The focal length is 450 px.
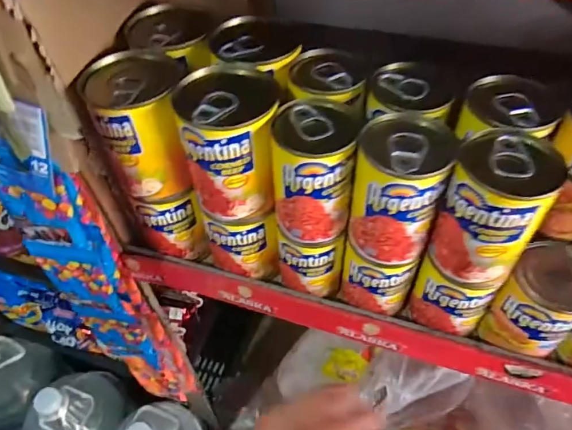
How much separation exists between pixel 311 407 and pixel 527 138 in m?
0.194

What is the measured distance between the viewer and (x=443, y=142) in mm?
256

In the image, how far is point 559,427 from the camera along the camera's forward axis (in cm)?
61.0

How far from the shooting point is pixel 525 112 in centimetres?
27.0

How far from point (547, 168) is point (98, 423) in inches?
32.08

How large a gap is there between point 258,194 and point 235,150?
4.7 cm

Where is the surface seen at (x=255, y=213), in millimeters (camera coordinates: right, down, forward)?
(-22, -1, 324)

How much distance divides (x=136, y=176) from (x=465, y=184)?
21.7cm

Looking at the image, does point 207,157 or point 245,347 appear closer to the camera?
point 207,157

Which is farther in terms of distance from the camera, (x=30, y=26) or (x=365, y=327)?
(x=365, y=327)

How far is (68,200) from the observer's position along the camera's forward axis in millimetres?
290

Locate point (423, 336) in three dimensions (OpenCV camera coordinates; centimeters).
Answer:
(10.4, 9.2, 34.4)

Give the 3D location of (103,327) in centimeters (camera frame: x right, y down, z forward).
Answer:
(-16.8, 10.3, 41.2)

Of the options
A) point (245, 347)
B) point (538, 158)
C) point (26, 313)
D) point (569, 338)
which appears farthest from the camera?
point (245, 347)

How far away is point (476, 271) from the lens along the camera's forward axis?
0.281 m

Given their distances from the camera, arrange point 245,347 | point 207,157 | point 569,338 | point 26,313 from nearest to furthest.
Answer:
point 207,157, point 569,338, point 26,313, point 245,347

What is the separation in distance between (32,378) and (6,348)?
0.079 meters

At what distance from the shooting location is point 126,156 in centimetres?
30.5

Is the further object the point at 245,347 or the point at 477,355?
the point at 245,347

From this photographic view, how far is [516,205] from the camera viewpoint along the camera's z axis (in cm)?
23.7

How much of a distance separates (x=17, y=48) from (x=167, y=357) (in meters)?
0.415

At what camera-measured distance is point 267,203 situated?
32.4 centimetres

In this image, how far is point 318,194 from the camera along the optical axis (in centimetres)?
27.7
